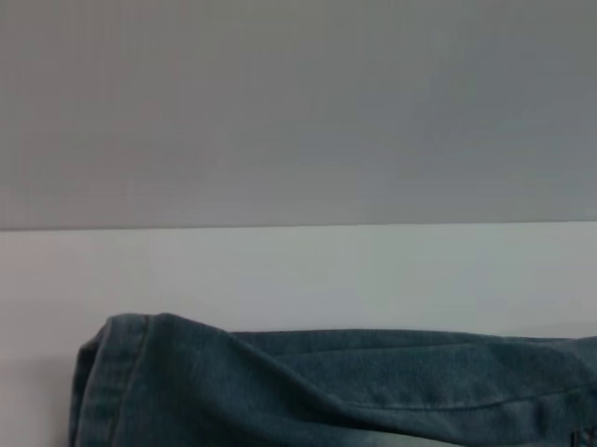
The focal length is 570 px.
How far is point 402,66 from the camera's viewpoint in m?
0.322

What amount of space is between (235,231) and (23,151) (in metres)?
0.139

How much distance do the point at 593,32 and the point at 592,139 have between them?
10.0 cm

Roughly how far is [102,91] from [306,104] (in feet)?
0.359

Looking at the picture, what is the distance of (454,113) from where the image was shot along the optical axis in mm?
360

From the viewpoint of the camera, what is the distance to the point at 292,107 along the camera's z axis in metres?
0.321

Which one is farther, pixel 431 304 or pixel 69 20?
pixel 431 304

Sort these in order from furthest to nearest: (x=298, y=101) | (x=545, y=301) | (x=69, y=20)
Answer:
(x=545, y=301) > (x=298, y=101) > (x=69, y=20)

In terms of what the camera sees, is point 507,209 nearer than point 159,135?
No

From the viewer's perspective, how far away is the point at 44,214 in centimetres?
33.0

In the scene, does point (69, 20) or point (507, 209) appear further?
point (507, 209)

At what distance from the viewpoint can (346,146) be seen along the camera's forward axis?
0.356m

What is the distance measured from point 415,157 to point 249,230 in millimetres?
122

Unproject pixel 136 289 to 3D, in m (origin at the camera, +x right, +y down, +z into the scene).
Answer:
(-0.089, 0.036, 0.327)

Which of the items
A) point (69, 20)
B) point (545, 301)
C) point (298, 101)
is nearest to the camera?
point (69, 20)

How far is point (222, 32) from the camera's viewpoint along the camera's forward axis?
0.276 m

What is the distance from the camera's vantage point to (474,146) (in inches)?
15.26

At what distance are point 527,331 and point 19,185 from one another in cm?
32.7

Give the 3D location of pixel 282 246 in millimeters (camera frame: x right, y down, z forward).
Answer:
(-7, 13, 385)

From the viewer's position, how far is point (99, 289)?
321 mm

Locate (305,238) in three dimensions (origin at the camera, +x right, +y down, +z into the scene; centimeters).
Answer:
(0.9, 0.9, 39.6)

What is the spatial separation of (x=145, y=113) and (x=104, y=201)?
67 millimetres

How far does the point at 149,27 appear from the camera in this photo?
265 millimetres
